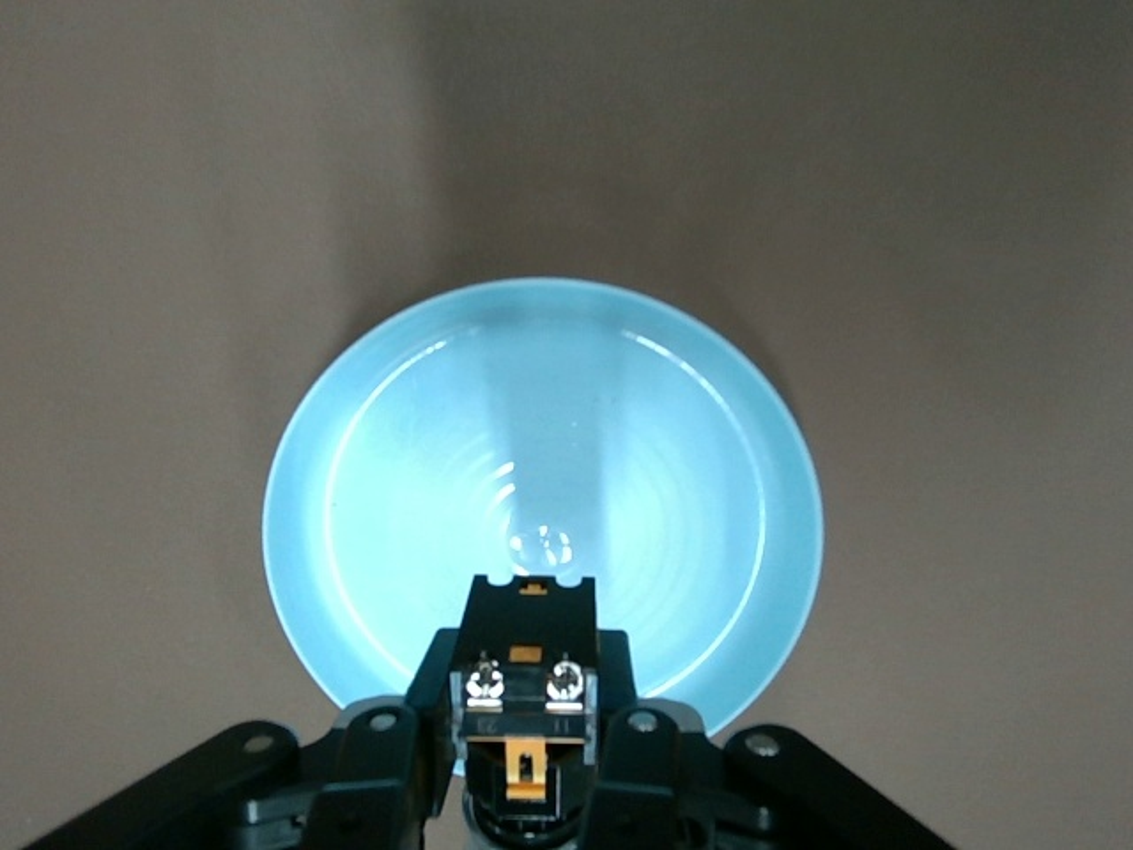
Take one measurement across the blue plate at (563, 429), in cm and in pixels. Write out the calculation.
Real size ≈ 17.9 cm
Edge pixels: (270, 480), (821, 517)
Apparent size = √((821 - 270)² + (517 - 480)²) = 552 px
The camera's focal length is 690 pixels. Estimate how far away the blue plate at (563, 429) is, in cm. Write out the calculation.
Depth = focal length × real size / apparent size = 690 × 17.9 / 552 = 22.4 cm
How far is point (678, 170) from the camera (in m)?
0.209
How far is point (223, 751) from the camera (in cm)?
10.7
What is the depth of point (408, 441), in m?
0.225
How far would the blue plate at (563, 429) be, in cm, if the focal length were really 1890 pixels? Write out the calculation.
Depth = focal length × real size / apparent size = 1890 × 17.9 / 552 = 61.3 cm
